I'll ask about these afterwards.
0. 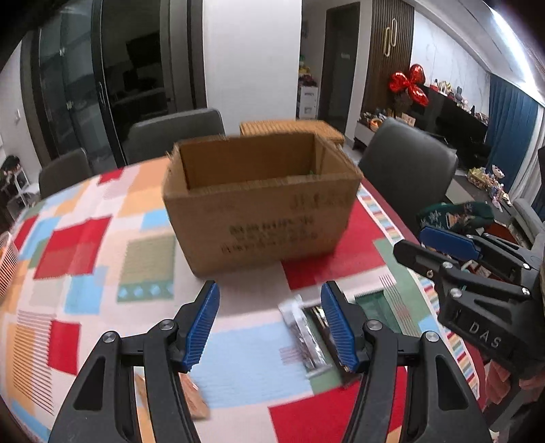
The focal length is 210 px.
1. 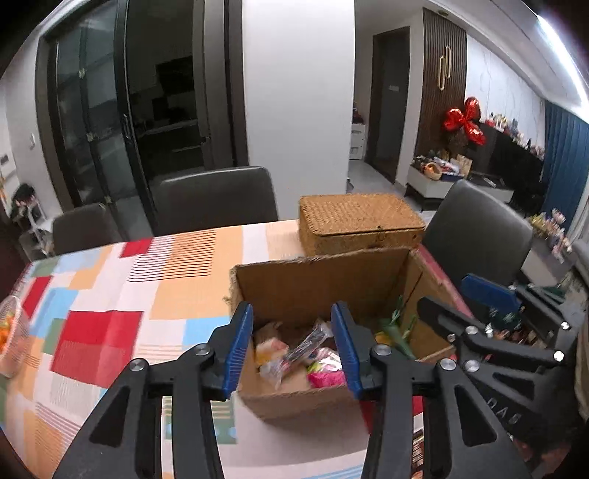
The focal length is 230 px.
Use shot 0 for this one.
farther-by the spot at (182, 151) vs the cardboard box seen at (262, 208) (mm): 63
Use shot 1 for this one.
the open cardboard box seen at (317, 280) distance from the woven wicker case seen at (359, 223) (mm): 193
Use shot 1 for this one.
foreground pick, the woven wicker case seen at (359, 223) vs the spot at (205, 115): woven wicker case seen at (359, 223)
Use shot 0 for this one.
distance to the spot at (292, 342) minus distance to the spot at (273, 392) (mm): 45
